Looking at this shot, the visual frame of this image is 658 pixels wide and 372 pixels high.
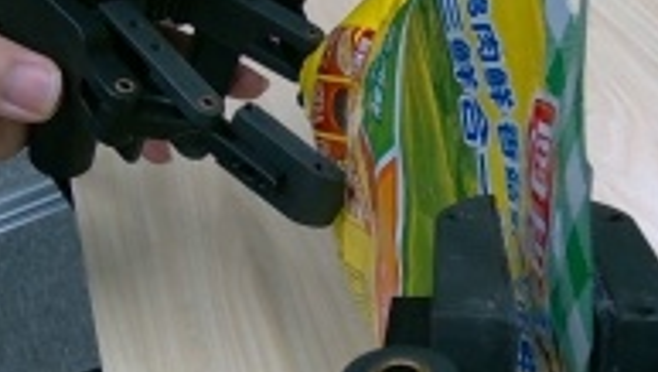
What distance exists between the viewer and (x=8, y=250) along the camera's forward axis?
130.9cm

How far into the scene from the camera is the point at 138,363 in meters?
0.314

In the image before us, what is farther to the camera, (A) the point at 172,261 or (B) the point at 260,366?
(A) the point at 172,261

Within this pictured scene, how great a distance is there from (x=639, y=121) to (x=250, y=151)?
0.654 feet

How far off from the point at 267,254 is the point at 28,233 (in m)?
1.092

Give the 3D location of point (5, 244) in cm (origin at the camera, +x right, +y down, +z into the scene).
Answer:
(-52.0, 9.7, 132.3)

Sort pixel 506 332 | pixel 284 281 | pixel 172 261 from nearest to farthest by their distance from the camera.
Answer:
pixel 506 332 < pixel 284 281 < pixel 172 261

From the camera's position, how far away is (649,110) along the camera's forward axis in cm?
33.3

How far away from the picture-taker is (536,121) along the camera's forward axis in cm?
8.5

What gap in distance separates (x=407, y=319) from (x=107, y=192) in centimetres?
32.5

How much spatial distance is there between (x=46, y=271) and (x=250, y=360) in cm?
104.0

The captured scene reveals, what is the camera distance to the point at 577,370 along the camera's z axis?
7.7 centimetres

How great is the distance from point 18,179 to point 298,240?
3.921 feet

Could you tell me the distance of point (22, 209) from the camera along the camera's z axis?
1357 millimetres

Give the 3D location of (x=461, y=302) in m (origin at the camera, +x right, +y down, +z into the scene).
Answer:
(0.014, 0.012, 0.077)

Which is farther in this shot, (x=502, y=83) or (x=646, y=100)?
(x=646, y=100)

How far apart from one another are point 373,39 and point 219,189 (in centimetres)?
16.3

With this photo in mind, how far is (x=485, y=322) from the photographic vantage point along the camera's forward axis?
7.4 cm

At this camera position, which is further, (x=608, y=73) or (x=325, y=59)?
(x=608, y=73)

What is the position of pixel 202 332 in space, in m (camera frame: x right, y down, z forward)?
(-0.050, 0.060, 0.316)

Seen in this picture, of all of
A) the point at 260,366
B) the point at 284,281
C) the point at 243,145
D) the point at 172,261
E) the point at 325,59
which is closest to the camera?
the point at 243,145

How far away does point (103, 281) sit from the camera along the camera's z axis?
0.350 metres

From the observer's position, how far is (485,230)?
0.092 meters
